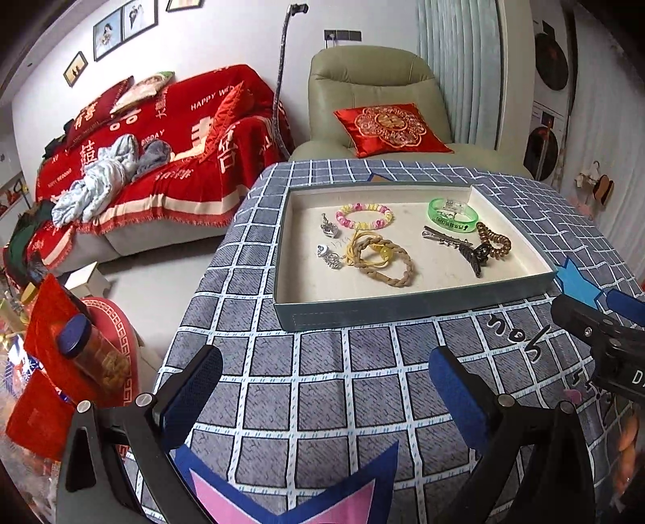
Going straight from the red-covered sofa at (x=161, y=133) to the shallow grey tray at (x=403, y=312) covers 67.3 in.
Measured from the camera, the shallow grey tray at (x=403, y=312) is 7.5 in away.
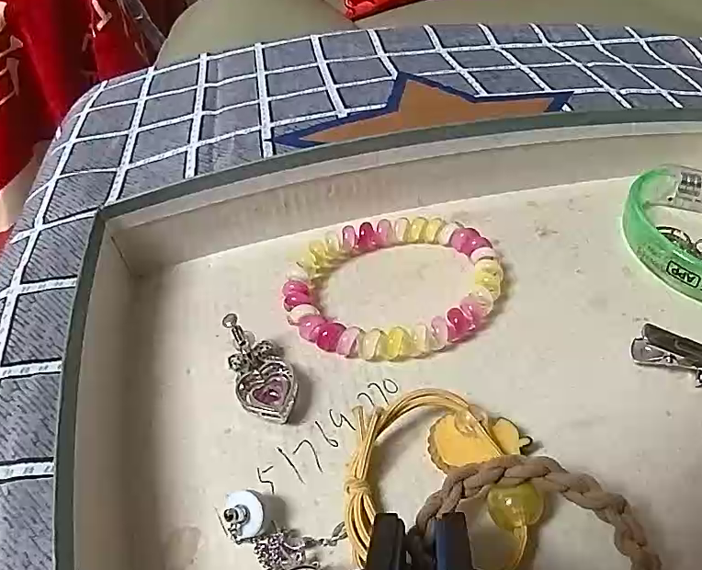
Going straight from the point at (x=329, y=185) to the point at (x=83, y=311) covers 3.8 in.
Measured from the camera, the point at (x=348, y=102) is 11.9 in away.
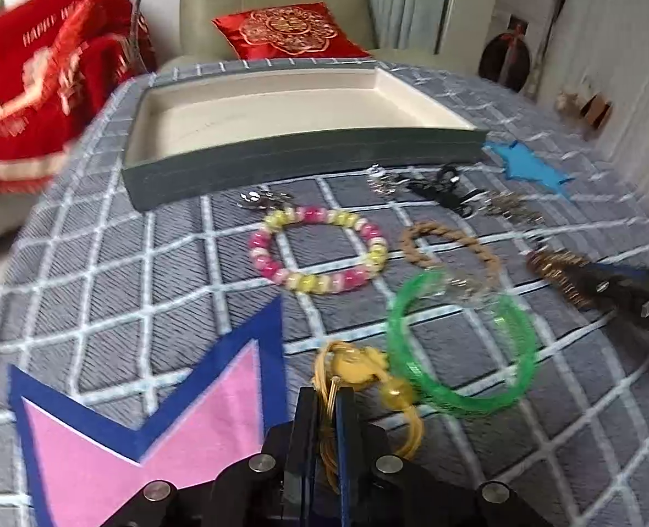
Going straight from the point at (x=390, y=472) to the empty tray at (x=268, y=110) covers 13.2 in.
Measured from the camera, the empty tray at (x=268, y=110) is 12.6 in away.
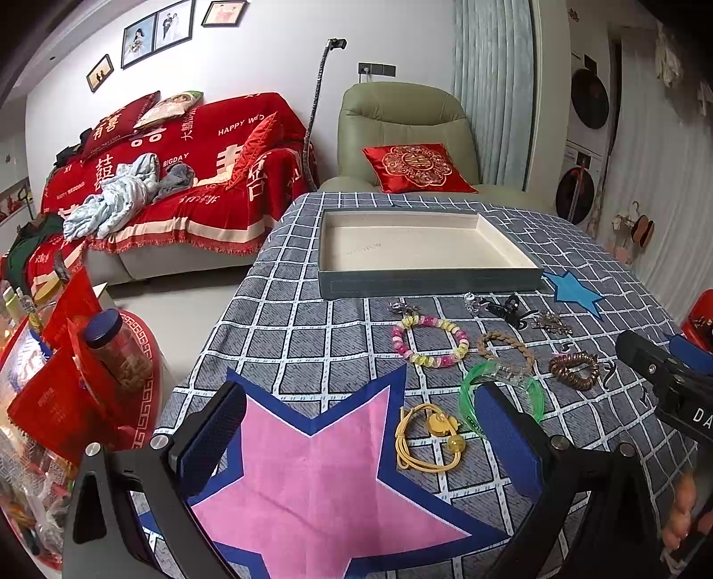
Going straight from the pink star at (x=312, y=481) to the point at (x=365, y=445) covers 1.8 in.
Measured from the camera, the pink star at (x=312, y=481) is 5.9 in away.
